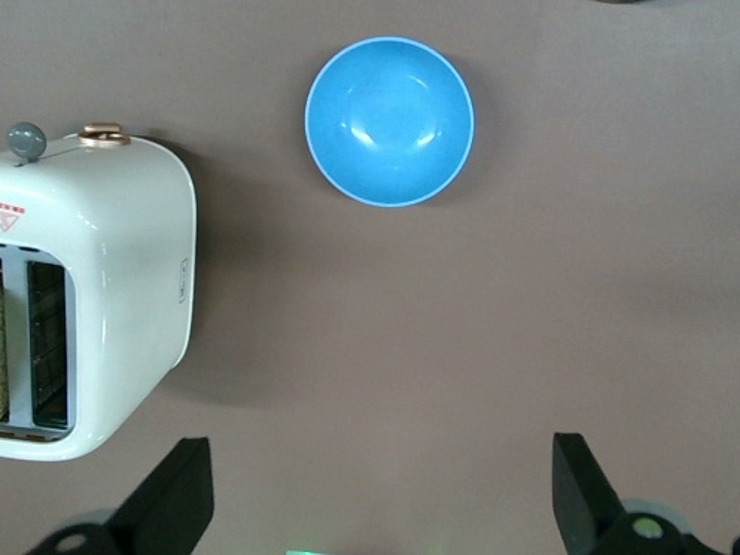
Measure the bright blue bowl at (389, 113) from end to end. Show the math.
Physical size ~ 13.4 cm
Edge pixels: (390, 37), (390, 206)
Size in pixels = 206 - 37 = 169 px
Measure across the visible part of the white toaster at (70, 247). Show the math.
Physical size ~ 23.3 cm
Edge pixels: (55, 140), (99, 445)
Size in pixels = sqrt((99 - 55)**2 + (445 - 140)**2) = 308 px
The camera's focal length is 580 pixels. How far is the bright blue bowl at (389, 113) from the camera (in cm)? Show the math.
Distance = focal length * physical size / size in pixels = 580 * 13.4 / 169 = 46.0 cm
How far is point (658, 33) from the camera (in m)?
0.49
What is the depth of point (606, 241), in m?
0.54
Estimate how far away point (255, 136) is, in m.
0.52
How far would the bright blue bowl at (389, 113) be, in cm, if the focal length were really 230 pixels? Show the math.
Distance = focal length * physical size / size in pixels = 230 * 13.4 / 169 = 18.2 cm
